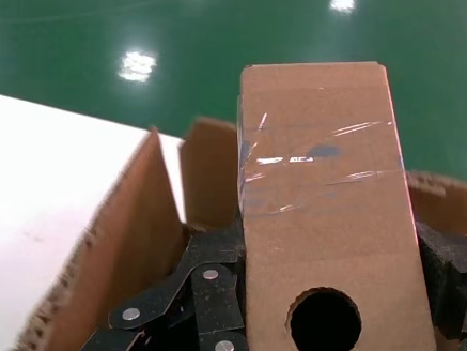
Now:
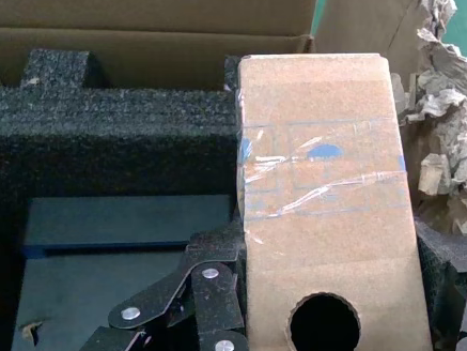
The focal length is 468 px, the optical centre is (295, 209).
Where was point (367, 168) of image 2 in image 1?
moved
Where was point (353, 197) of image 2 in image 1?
moved
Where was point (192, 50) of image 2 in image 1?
hidden
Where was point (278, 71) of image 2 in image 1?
moved
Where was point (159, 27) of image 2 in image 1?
hidden
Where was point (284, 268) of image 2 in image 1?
moved
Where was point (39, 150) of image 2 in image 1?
hidden
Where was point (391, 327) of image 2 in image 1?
moved
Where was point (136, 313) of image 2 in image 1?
on the gripper
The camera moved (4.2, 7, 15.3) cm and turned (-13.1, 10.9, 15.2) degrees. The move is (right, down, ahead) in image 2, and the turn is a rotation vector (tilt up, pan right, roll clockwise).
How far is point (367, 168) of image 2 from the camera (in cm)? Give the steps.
In image 1: it moved, so can't triangulate
Depth by eye ≈ 13.9 cm
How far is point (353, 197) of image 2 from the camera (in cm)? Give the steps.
In image 1: it moved, so can't triangulate
Depth by eye ≈ 13.6 cm
